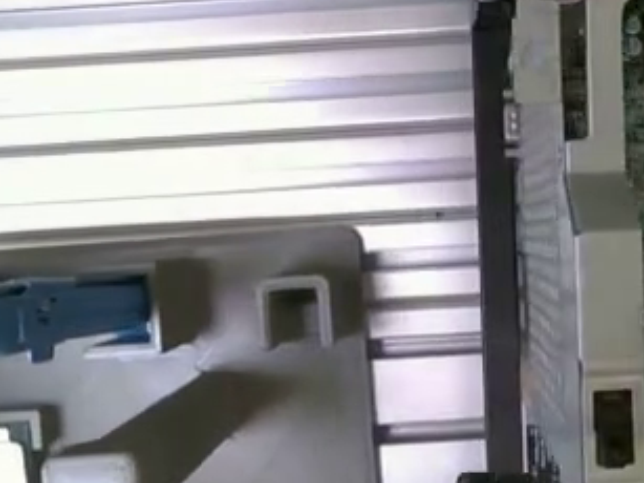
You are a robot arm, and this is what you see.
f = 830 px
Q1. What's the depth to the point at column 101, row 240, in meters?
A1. about 0.390 m

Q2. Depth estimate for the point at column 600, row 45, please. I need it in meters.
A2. about 0.214 m

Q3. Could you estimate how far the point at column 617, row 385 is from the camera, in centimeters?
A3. about 19.8 cm

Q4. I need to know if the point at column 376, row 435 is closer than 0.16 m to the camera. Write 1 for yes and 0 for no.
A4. 0

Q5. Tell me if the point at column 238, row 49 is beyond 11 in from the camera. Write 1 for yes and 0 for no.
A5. 1

